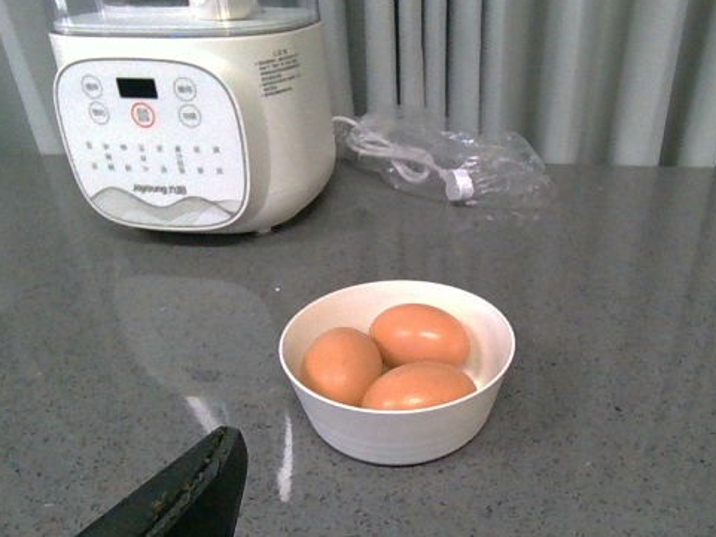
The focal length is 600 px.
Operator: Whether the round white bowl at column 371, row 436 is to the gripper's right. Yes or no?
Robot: no
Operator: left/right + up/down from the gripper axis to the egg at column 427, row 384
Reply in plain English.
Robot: Aligning the claw with the egg at column 427, row 384 in the gripper's own frame takes 0.8cm left and 9.9cm down.
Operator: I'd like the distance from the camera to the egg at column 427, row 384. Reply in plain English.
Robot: The distance from the camera to the egg at column 427, row 384 is 27.7cm.
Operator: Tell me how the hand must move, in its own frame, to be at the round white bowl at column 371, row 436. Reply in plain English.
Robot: In the end effector's frame, the offset from the fingertips to the round white bowl at column 371, row 436 is 3.4cm left, 11.6cm down and 13.0cm forward.
